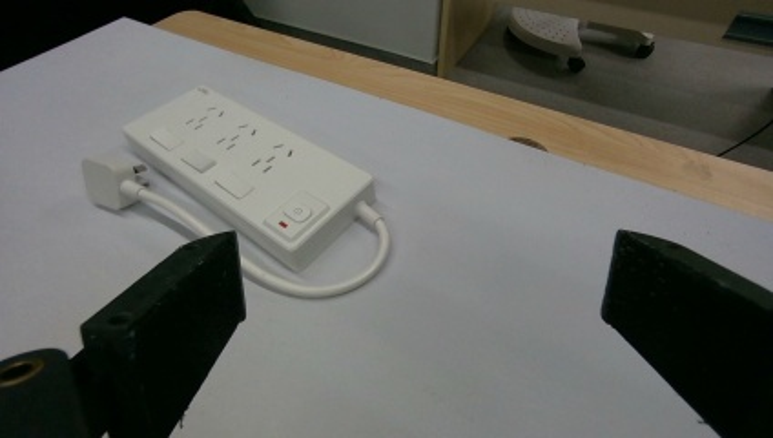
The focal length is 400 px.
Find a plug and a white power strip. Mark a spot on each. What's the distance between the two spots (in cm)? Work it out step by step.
Plug: at (108, 168), depth: about 28.5 cm
White power strip: at (278, 187), depth: about 28.6 cm
Difference in the image plane: about 12.4 cm
Depth difference = 28.6 - 28.5 = 0.1 cm
Straight-line distance = sqrt(difference in the image plane^2 + depth difference^2) = sqrt(12.4^2 + 0.1^2) = 12.4 cm
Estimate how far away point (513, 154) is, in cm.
34.5
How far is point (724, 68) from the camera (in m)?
1.608
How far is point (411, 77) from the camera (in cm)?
46.7
